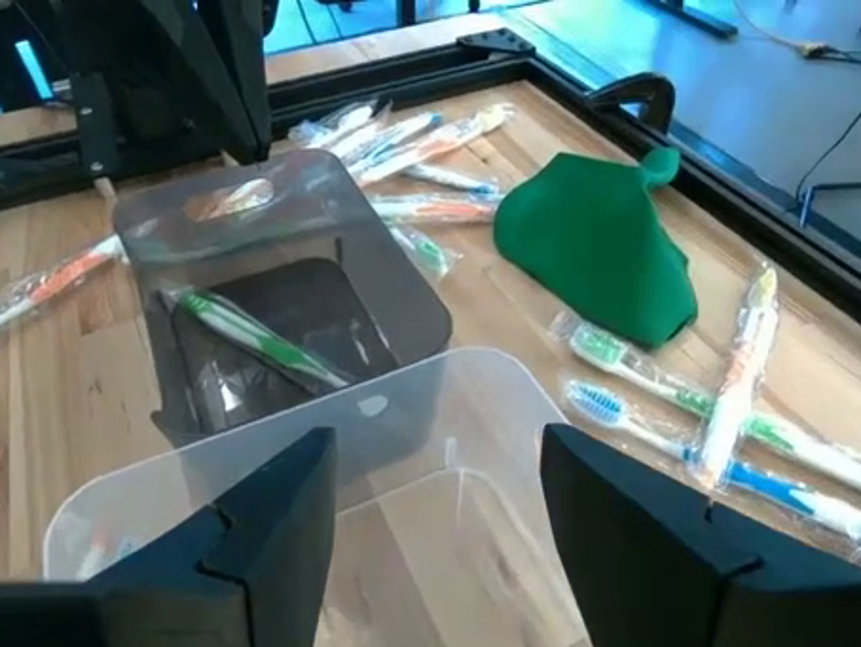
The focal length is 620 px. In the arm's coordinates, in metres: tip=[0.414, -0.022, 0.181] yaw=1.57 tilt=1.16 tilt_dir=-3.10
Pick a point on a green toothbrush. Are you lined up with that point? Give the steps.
Green toothbrush: at (209, 306)
Where the gripper would land, going straight down: below the picture
Offset right in the picture: about -0.143 m
Offset up in the picture: about 0.230 m
Picture right, in the arm's axes = (cos(yaw), sin(yaw)) = (cos(1.57), sin(1.57)) = (0.001, 1.000)
Picture up, in the arm's axes = (-sin(yaw), cos(yaw)) = (-1.000, 0.001)
Move = offset right * picture right + offset up * picture up = -0.143 * (0.001, 1.000) + 0.230 * (-1.000, 0.001) = (-0.230, -0.143) m
Goal = tip + move = (0.414, -0.022) + (-0.230, -0.143) = (0.184, -0.165) m
Distance to move = sqrt((-0.230)^2 + (-0.143)^2) = 0.271 m
Lined up (within 0.02 m)? 0.271 >= 0.02, so no
